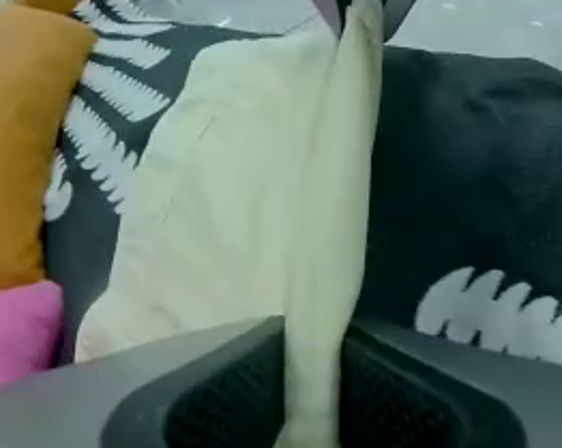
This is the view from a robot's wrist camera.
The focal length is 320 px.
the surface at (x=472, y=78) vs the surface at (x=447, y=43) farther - the surface at (x=447, y=43)
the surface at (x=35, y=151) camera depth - 31.6 centimeters
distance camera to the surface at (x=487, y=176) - 18.6 centimeters
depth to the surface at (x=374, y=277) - 18.6 centimeters
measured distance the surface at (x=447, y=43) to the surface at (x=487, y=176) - 93.4 centimeters
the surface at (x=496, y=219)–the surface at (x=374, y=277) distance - 8.2 centimeters
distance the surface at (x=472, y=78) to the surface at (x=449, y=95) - 3.4 centimeters
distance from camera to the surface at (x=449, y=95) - 22.2 centimeters
